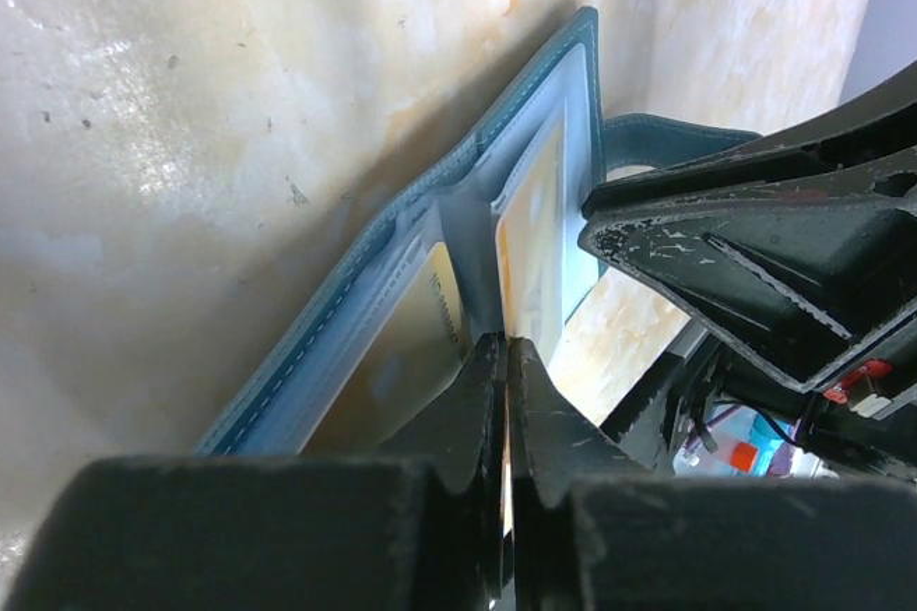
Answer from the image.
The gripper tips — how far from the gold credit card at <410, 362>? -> 3.3 cm
